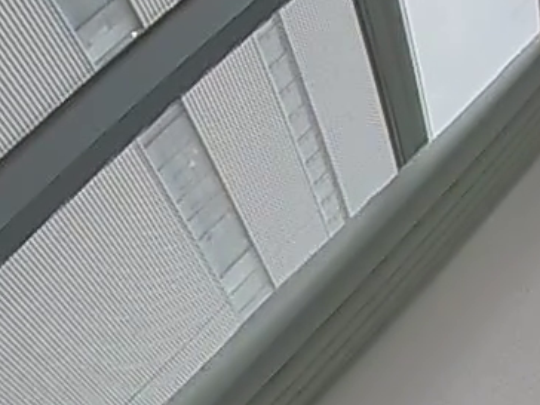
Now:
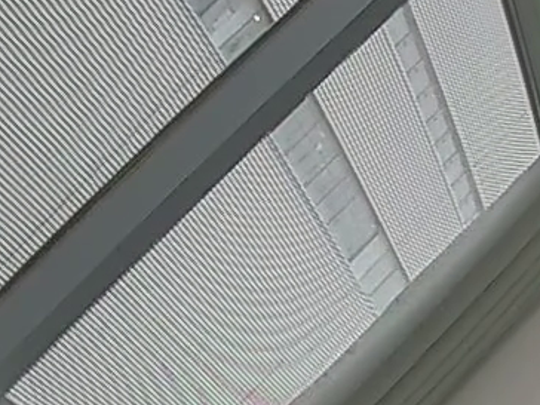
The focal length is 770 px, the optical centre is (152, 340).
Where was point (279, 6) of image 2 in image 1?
[149, 21]
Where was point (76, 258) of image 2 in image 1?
out of view
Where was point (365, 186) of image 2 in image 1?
[234, 197]
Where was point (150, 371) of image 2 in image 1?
[2, 388]
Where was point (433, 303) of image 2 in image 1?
[287, 320]
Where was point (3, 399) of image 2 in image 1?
out of view
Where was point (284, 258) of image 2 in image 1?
[137, 276]
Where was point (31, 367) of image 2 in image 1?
out of view
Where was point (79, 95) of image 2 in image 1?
out of view
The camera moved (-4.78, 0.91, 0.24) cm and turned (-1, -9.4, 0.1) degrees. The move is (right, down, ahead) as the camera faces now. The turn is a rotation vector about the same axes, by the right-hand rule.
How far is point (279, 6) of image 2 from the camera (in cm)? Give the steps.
Same point in image 1: (149, 21)
Lens distortion: too large to triangulate
Estimated depth ≈ 153.8 cm
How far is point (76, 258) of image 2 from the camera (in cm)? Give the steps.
Same point in image 1: out of view, so can't triangulate
Estimated depth ≈ 150.2 cm
